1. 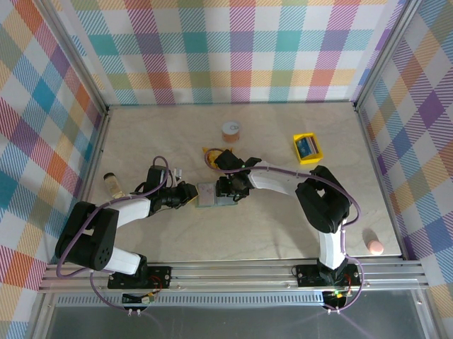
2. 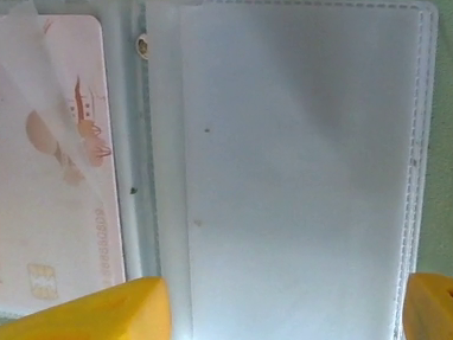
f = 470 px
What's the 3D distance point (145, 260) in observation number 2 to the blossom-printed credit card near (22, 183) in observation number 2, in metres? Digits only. 0.039
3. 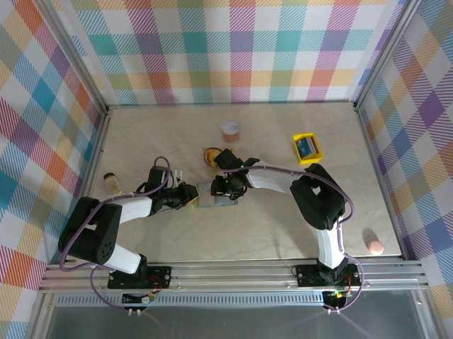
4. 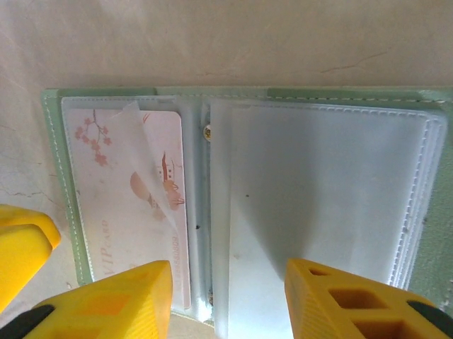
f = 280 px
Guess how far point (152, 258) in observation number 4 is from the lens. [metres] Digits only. 0.119
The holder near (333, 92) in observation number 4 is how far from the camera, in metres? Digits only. 0.081
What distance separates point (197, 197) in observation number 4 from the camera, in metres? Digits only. 0.102
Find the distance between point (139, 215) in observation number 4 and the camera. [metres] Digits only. 0.115
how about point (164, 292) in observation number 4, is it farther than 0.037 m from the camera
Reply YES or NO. YES
